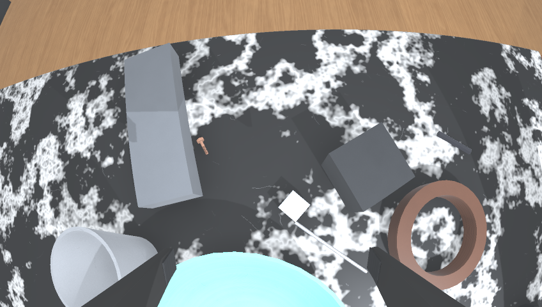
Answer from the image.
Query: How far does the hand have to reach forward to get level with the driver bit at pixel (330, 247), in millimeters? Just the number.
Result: 114
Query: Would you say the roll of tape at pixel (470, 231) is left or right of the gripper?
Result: right
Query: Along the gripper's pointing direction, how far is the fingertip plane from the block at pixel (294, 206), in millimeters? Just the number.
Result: 113
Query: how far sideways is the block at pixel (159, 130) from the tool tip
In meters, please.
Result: left by 0.104
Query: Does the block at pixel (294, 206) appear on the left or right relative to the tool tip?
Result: right
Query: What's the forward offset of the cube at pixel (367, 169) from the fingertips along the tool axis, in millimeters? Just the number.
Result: 88
